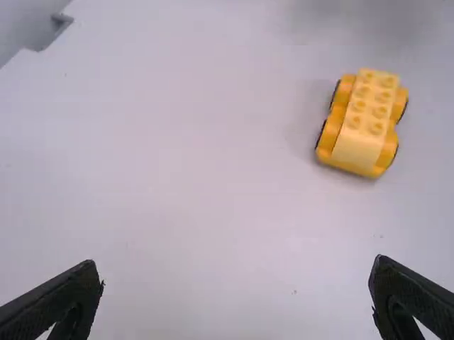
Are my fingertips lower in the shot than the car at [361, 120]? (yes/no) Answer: Yes
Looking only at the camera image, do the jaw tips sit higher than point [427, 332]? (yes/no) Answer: Yes
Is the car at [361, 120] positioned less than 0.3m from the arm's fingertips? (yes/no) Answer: Yes
